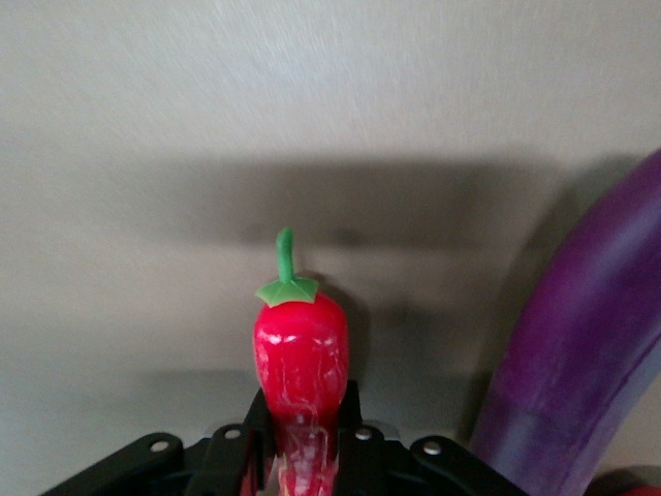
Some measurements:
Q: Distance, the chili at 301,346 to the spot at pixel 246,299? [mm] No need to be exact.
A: around 33 mm
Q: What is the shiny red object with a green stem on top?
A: A fake chili pepper
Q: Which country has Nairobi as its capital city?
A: Nairobi is the capital of Kenya.
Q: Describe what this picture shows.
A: A black gripper is around a shiny red fake chili pepper, with a long, curved purple object to the right on a pale surface.
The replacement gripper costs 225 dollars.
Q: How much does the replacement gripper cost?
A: 225 dollars
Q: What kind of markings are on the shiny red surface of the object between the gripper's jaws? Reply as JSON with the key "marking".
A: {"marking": "thin pale streaks"}
